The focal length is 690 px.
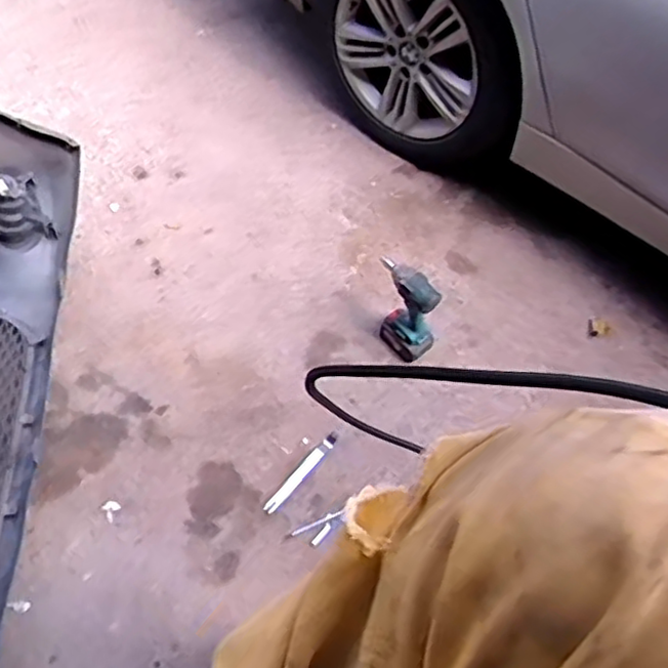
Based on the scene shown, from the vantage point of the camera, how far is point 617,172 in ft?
5.427

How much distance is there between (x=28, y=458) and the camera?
1.627 m

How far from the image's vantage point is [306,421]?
1672mm

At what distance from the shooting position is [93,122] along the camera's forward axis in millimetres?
2274

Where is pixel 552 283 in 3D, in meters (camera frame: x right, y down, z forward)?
(0.602, -0.139, 1.900)

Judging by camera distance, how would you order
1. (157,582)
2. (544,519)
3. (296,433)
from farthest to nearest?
(296,433), (157,582), (544,519)

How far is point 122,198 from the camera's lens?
2092 mm

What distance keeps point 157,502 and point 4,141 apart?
1.008 metres

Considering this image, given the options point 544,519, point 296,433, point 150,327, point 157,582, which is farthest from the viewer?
point 150,327

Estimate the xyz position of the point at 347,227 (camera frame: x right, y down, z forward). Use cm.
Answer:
(4.2, -31.9, 207.8)

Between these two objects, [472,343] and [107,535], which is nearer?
[107,535]

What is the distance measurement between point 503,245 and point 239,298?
30.76 inches

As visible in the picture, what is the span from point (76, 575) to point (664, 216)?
1.557 meters

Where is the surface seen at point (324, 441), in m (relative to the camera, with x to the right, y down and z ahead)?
(-0.023, 0.257, 1.656)

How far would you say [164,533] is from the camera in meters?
1.563

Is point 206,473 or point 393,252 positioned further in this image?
point 393,252

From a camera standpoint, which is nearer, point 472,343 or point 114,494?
point 114,494

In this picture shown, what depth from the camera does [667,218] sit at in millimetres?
1607

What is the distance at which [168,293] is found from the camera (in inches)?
75.15

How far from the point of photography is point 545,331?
182.6cm

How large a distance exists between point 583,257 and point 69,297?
4.810 feet

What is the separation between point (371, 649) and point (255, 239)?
174.8 cm

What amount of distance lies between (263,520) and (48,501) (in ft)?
1.617
